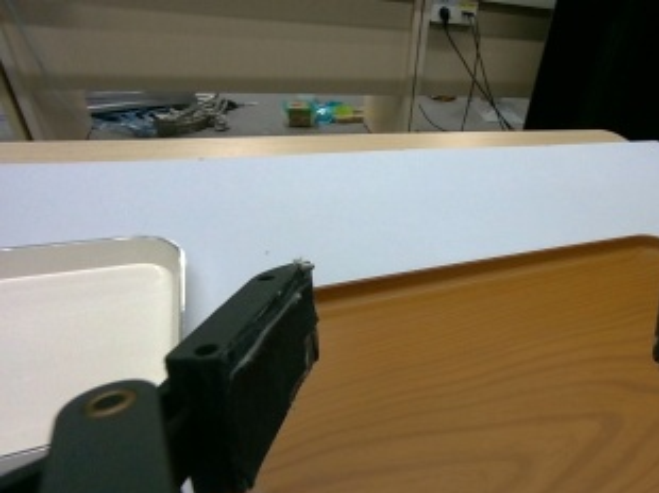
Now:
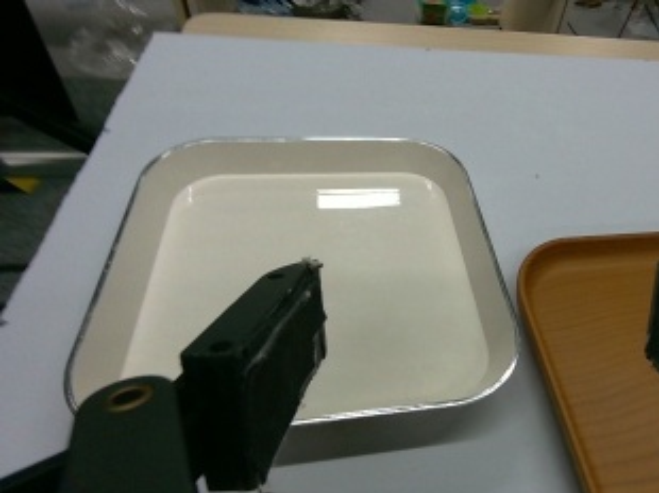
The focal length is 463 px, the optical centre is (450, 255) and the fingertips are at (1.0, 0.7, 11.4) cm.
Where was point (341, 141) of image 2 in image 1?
[71, 244]
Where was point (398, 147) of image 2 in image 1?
[129, 243]
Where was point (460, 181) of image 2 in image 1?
[177, 265]
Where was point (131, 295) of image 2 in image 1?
out of view
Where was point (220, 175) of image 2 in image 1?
out of view
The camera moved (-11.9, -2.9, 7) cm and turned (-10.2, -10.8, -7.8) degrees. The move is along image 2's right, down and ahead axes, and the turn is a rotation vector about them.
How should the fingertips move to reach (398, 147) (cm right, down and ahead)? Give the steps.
In image 1: (129, 243)
Lens distortion: small
With the camera's turn undone = (129, 243) rotated by (10.2, 10.8, 7.8) degrees = (247, 130)
Parallax in x = 247 - 398 = -151 px
Pixels from centre = 247 - 450 = -203 px
Depth = (focal length × move right - pixels from centre × move ahead) / parallax = (463 × (-11.9) - (-203) × 7) / (-151) = (-5509.7 - (-1421)) / (-151) = -4088.7 / (-151) = 27.1 cm
Right of the camera = (x - centre x) × depth / focal length = (398 - 450) × 27.1 / 463 = -3.0 cm
Down from the camera = (y - centre y) × depth / focal length = (147 - 255) × 27.1 / 463 = -6.3 cm
Offset = (right, down, depth) - fingertips = (-3.0, -6.3, 27.1) - (1.0, 0.7, 11.4) = (-4.0, -7.0, 15.7) cm
Would closing now pinch that exact spot? no
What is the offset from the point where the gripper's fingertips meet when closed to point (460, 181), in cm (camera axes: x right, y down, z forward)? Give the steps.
In image 1: (177, 265)
Lens distortion: small
With the camera's turn undone = (177, 265) rotated by (10.2, 10.8, 7.8) degrees = (287, 155)
Parallax in x = 287 - 460 = -173 px
Pixels from centre = 287 - 450 = -163 px
Depth = (focal length × move right - pixels from centre × move ahead) / parallax = (463 × (-11.9) - (-163) × 7) / (-173) = (-5509.7 - (-1141)) / (-173) = -4368.7 / (-173) = 25.3 cm
Right of the camera = (x - centre x) × depth / focal length = (460 - 450) × 25.3 / 463 = 0.5 cm
Down from the camera = (y - centre y) × depth / focal length = (181 - 255) × 25.3 / 463 = -4.0 cm
Offset = (right, down, depth) - fingertips = (0.5, -4.0, 25.3) - (1.0, 0.7, 11.4) = (-0.5, -4.7, 13.9) cm
Would closing now pinch that exact spot? no
